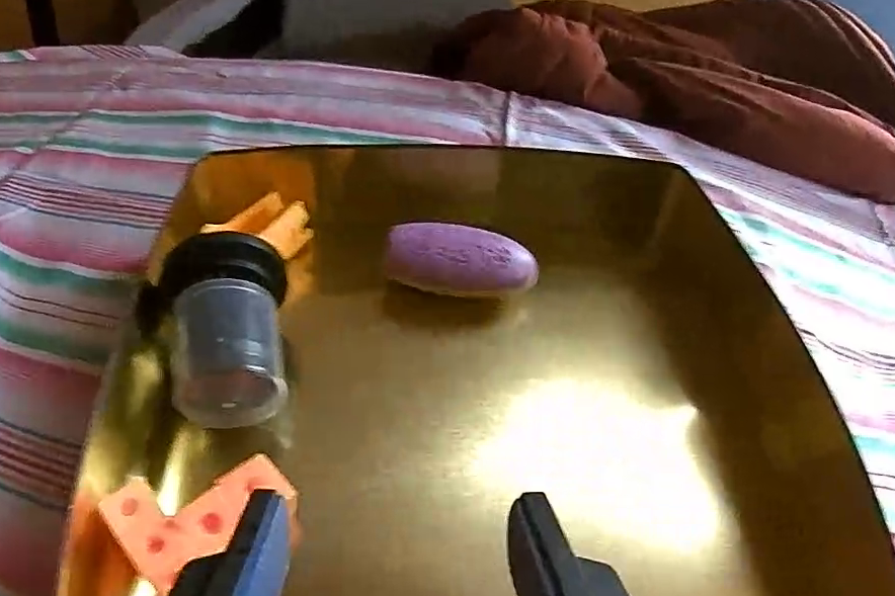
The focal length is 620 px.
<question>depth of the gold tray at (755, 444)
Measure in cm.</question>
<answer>The gold tray at (755, 444) sits about 25 centimeters away.</answer>
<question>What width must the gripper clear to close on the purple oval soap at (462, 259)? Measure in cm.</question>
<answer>Something like 4 centimeters.</answer>
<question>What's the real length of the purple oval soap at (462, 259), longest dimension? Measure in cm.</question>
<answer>Best guess, 8 centimeters.</answer>
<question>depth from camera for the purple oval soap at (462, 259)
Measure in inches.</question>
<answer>It's 12 inches away.</answer>
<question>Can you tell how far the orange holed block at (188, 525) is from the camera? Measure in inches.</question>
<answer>Roughly 7 inches from the viewpoint.</answer>
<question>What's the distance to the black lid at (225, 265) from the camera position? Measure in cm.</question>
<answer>It's roughly 24 centimeters from the lens.</answer>
